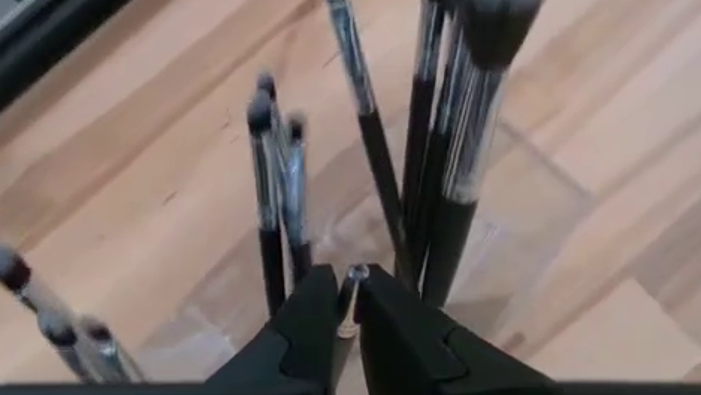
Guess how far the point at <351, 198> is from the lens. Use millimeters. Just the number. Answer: 219
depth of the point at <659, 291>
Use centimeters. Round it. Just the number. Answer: 21
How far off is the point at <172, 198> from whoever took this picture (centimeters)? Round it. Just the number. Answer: 22
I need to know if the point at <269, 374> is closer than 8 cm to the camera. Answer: yes
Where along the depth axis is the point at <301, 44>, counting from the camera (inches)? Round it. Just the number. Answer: 9
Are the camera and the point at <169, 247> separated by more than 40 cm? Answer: no
